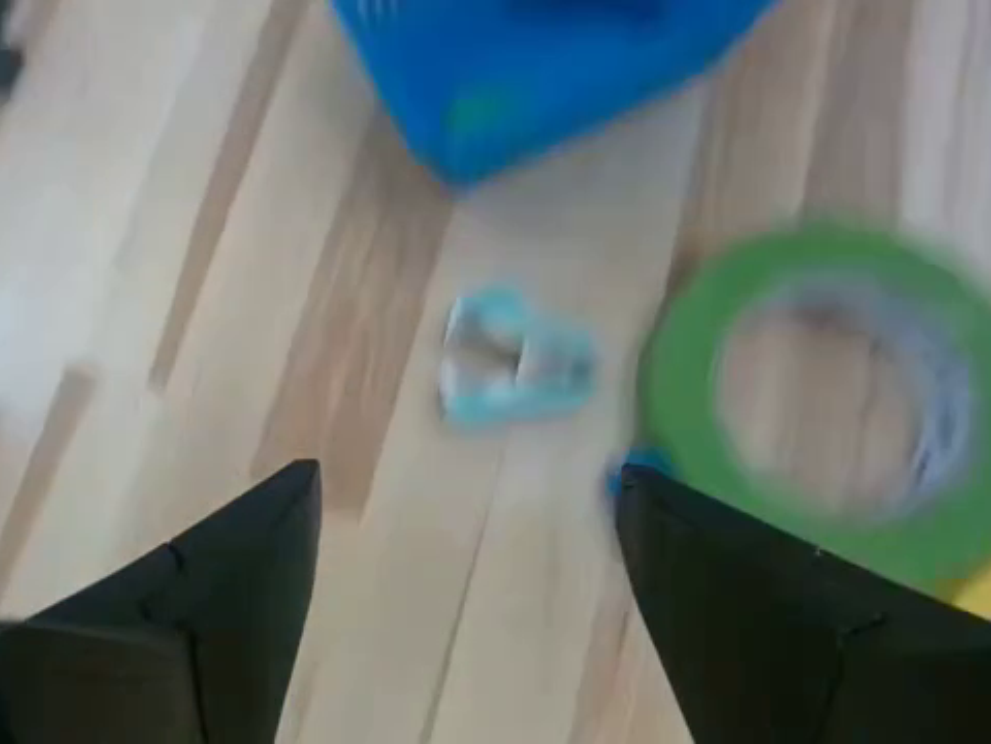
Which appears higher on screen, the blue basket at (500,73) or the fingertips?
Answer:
the blue basket at (500,73)
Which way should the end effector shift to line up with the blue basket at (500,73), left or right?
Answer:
right
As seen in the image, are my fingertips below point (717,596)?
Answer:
no
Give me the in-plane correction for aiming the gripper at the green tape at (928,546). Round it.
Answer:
right: 0.15 m and down: 0.06 m
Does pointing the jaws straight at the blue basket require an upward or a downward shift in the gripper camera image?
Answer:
up
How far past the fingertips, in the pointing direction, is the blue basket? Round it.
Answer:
0.21 m
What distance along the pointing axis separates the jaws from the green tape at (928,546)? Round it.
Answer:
0.07 m
